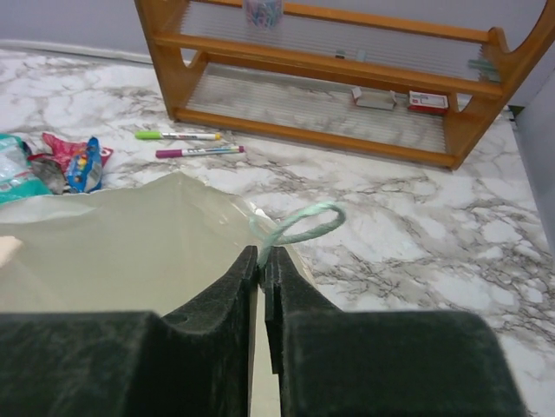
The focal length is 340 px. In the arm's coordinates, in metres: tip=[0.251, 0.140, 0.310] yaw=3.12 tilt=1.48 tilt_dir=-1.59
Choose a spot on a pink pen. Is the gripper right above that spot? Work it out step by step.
Pink pen: at (224, 149)
Spot straight below the gripper: (266, 371)
Error right in the image ≈ -0.072 m
Error up in the image ≈ 0.331 m
Image right, in the arm's axes = (cos(yaw), sin(yaw)) = (cos(3.12), sin(3.12)) = (-1.000, 0.022)
Image up, in the arm's axes = (-sin(yaw), cos(yaw)) = (-0.022, -1.000)
Move = error right * image right + error up * image up = -0.072 * (-1.000, 0.022) + 0.331 * (-0.022, -1.000) = (0.065, -0.333) m
New position = tip + move = (0.251, 0.140) + (0.065, -0.333) = (0.316, -0.193) m
Length of the move = sqrt(0.065^2 + (-0.333)^2) = 0.339 m
Lined up (within 0.02 m)? 0.339 >= 0.02, so no
